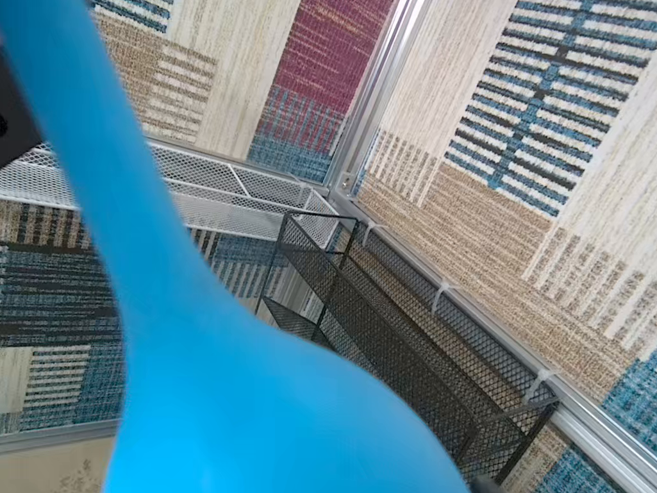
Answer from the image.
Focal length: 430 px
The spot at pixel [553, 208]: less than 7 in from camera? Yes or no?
no
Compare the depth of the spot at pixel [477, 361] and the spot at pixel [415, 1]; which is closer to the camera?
the spot at pixel [477, 361]
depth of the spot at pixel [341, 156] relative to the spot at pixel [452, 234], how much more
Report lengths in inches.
4.9 in
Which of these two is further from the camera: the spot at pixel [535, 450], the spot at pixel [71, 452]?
the spot at pixel [71, 452]
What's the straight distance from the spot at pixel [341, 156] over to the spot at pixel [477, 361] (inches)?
13.5 in
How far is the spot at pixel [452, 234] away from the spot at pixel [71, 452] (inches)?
22.2 in
